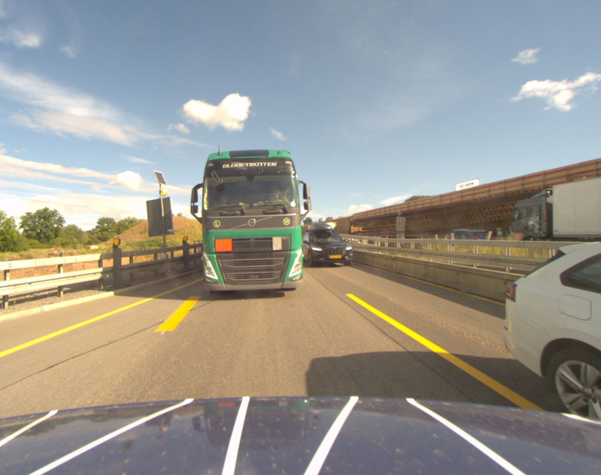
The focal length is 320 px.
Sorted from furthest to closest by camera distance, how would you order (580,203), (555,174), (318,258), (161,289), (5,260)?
(5,260), (555,174), (580,203), (318,258), (161,289)

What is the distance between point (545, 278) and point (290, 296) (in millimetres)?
5871

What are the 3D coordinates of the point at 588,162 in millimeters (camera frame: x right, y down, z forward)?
(19098, -5091, 25525)

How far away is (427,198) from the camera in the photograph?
4366 centimetres

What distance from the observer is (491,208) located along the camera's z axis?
39.9m

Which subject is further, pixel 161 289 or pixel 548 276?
pixel 161 289

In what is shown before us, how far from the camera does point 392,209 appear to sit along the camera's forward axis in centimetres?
5296

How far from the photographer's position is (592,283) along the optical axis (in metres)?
2.88

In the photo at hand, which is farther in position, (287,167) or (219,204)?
(219,204)

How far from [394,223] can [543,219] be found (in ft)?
114

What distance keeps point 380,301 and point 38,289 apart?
8.05 m

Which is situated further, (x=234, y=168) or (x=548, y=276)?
(x=234, y=168)

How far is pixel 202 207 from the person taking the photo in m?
7.26

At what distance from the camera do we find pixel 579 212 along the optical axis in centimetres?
2014

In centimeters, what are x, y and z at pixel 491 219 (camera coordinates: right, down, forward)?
(1910, -189, 3702)

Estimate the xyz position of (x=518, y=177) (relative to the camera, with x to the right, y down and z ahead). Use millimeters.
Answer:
(18114, -5184, 31112)

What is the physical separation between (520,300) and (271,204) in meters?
6.61

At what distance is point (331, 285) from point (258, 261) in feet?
11.8

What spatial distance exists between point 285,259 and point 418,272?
4.84 metres

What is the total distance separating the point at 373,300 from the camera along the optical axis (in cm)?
805

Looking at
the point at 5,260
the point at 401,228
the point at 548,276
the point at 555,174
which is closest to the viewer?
the point at 548,276

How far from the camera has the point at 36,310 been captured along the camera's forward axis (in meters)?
6.55

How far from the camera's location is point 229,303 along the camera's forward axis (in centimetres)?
759
